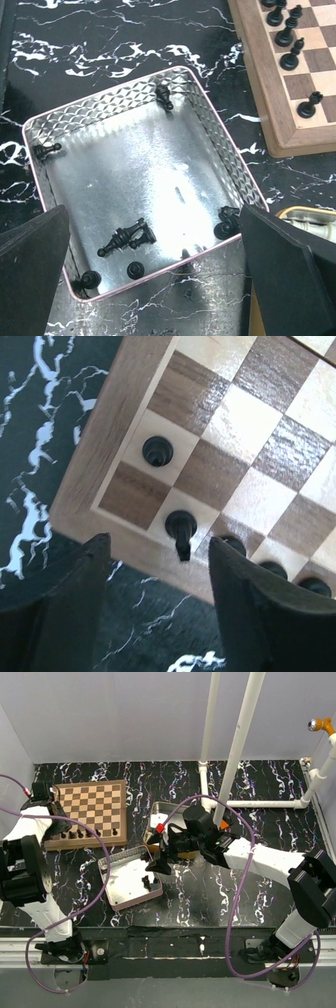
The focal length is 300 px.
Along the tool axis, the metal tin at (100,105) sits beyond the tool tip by 16.7cm.
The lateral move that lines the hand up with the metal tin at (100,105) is 5.5cm left.
